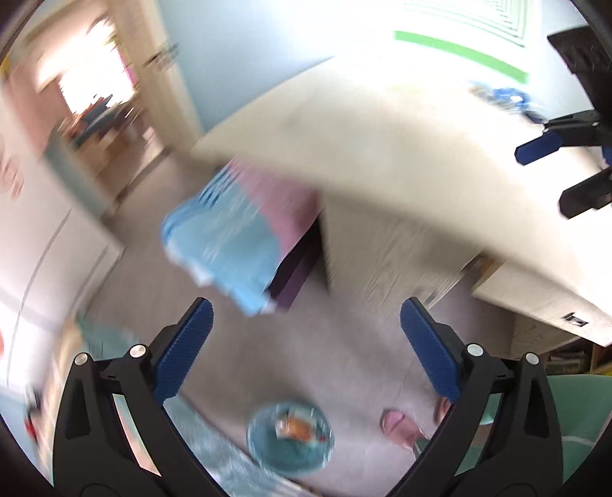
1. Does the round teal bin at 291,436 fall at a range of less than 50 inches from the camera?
Yes.
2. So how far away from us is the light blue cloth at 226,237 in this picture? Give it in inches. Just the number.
25.8
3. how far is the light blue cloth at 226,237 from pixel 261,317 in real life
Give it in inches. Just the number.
17.4
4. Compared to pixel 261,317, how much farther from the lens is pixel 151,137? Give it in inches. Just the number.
52.3
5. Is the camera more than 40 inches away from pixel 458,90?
No.
